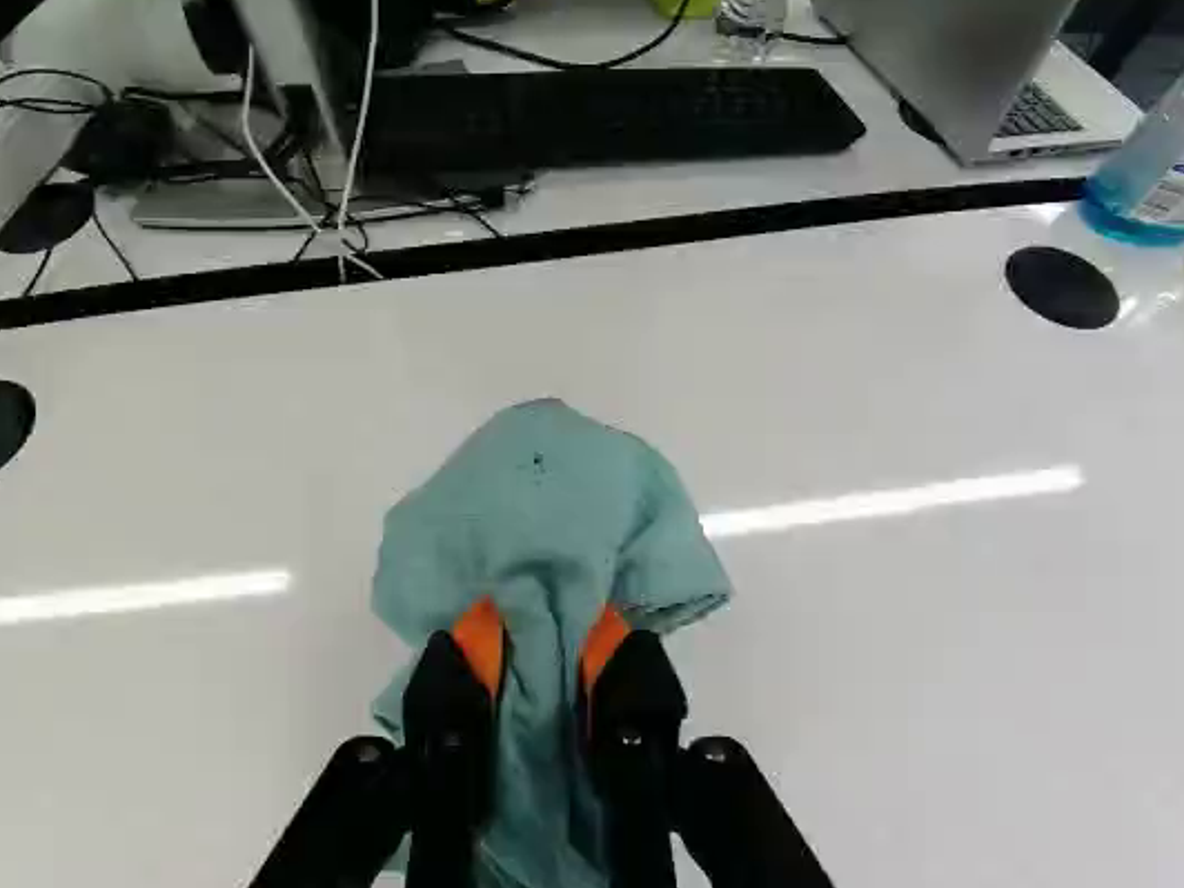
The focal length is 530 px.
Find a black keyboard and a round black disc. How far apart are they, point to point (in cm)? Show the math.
Black keyboard: at (642, 114), depth ≈ 45.2 cm
Round black disc: at (1058, 283), depth ≈ 41.5 cm
Difference in the image plane ≈ 36.5 cm
Depth difference = 45.2 − 41.5 = 3.7 cm
Straight-line distance = √(difference in the image plane² + depth difference²) = √(36.5² + 3.7²) = 36.7 cm
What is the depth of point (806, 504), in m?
0.34
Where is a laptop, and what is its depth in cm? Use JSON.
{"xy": [964, 47], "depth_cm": 42.4}
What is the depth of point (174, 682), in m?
0.29
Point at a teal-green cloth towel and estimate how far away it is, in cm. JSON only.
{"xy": [553, 515], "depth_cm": 13.7}
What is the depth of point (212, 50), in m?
0.42
